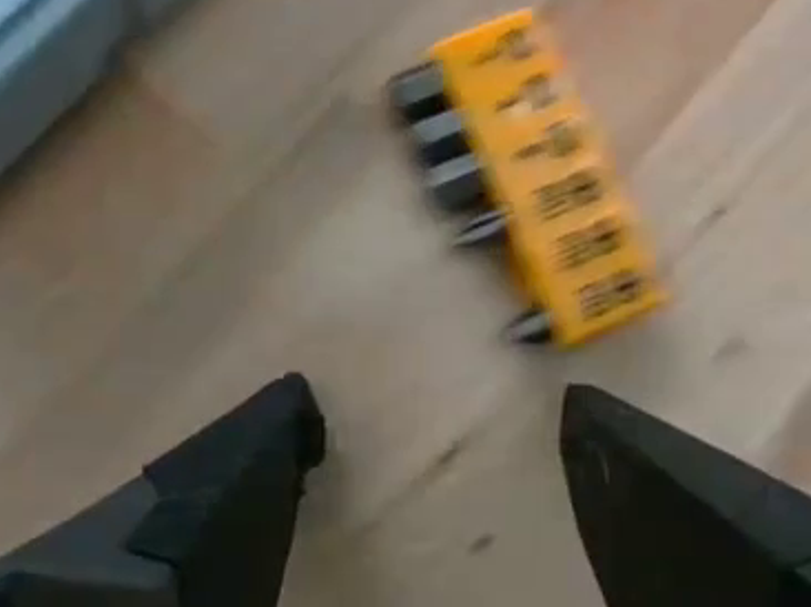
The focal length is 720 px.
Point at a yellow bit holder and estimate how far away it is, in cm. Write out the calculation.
Pixel: (546, 171)
Edge pixels: (454, 36), (595, 337)
Size in the image = sqrt((595 - 454)^2 + (337 - 36)^2) = 332 px
Actual size ≈ 4.9 cm
Distance from the camera = focal length * actual size / size in the image = 720 * 4.9 / 332 = 10.6 cm
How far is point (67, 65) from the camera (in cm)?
10.0
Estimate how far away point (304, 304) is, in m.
0.109
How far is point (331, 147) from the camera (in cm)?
11.3
